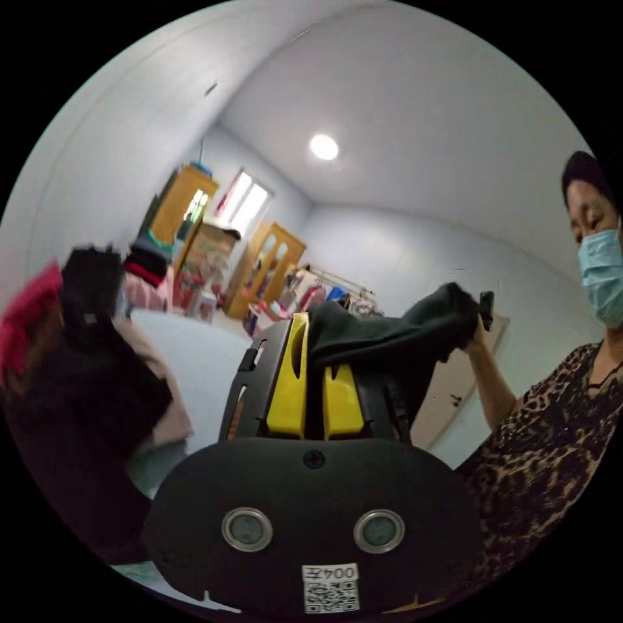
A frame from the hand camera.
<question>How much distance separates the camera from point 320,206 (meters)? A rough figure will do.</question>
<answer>3.95 m</answer>
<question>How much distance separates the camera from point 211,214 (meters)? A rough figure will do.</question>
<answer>2.84 m</answer>
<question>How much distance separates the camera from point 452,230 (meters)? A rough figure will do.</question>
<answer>2.09 m</answer>
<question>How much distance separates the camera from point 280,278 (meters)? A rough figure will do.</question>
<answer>3.80 m</answer>
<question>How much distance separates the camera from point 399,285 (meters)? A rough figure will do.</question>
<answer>2.47 m</answer>
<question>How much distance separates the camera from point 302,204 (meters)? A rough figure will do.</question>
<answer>3.88 m</answer>
